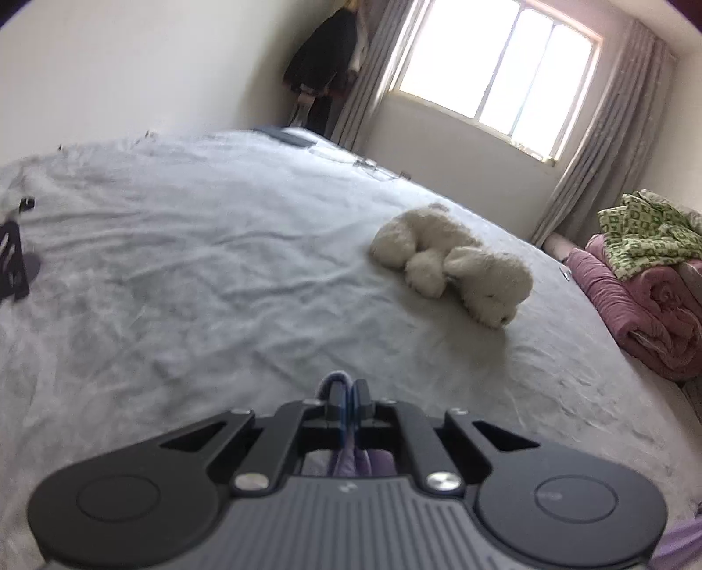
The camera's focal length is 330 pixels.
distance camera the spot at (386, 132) 2.20 m
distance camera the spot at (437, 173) 2.22 m
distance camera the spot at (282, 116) 2.16 m
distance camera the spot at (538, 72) 1.70 m
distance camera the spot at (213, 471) 0.07 m
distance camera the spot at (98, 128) 0.97 m
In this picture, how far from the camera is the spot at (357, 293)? 0.42 m
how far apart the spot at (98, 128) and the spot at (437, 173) 2.17 m
